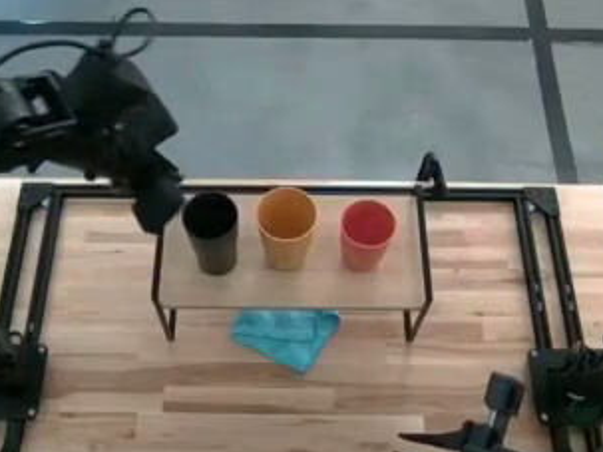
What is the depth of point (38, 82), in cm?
65.4
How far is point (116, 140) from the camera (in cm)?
70.6
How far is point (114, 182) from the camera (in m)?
0.757
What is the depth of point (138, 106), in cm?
72.5
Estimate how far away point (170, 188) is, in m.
0.724
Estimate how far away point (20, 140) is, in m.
0.607
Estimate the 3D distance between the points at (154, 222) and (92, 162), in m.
0.094
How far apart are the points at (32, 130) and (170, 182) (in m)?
0.169
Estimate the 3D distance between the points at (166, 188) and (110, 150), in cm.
7.3
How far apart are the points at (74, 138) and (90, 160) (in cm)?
3.5
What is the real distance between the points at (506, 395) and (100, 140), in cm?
48.9
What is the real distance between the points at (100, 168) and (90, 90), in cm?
10.0
